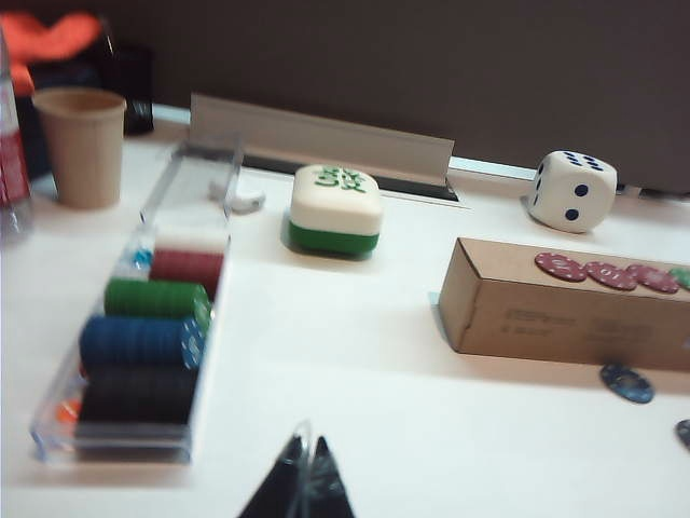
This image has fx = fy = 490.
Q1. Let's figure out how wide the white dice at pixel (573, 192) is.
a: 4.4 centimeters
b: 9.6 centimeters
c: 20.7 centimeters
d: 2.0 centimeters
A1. b: 9.6 centimeters

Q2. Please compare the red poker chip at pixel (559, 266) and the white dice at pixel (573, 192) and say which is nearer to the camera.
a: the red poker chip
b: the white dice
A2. a: the red poker chip

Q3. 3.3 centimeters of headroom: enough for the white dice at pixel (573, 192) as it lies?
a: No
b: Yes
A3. a: No

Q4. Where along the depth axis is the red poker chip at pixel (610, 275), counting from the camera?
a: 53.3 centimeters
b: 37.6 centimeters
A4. b: 37.6 centimeters

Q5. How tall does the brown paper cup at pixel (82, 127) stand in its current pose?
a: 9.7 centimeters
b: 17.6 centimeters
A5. a: 9.7 centimeters

